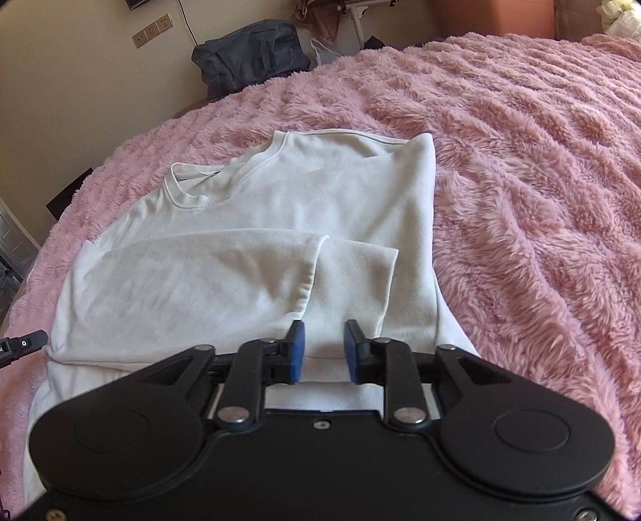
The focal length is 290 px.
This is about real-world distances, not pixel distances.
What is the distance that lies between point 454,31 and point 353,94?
1134 millimetres

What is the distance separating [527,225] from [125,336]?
348mm

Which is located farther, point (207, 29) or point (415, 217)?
point (207, 29)

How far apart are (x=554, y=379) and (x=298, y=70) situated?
4.909 ft

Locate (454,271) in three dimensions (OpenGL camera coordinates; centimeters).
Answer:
(8.9, -1.0, -18.4)

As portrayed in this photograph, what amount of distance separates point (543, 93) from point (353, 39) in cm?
127.5

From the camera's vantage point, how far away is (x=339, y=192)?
10.45 inches

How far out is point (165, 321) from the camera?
221 mm

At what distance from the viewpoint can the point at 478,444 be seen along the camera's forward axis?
0.04 meters

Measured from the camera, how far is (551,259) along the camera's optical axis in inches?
6.25

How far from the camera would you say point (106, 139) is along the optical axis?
1.48 m

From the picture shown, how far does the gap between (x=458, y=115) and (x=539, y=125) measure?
0.345 ft

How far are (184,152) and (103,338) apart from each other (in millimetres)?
360

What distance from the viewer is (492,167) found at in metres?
0.23

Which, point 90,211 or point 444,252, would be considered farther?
point 90,211

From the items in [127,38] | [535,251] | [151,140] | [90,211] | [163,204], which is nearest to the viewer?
[535,251]

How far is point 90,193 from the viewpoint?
21.24 inches

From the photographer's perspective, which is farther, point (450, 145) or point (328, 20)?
point (328, 20)

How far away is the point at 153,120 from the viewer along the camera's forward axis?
4.817ft

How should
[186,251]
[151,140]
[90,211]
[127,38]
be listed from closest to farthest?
1. [186,251]
2. [90,211]
3. [151,140]
4. [127,38]

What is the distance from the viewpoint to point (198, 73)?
1.32m

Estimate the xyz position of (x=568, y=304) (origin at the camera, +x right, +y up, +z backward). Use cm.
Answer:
(15.6, -3.1, -13.8)

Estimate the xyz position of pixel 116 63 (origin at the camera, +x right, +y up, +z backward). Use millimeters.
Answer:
(-1215, 1141, -1166)
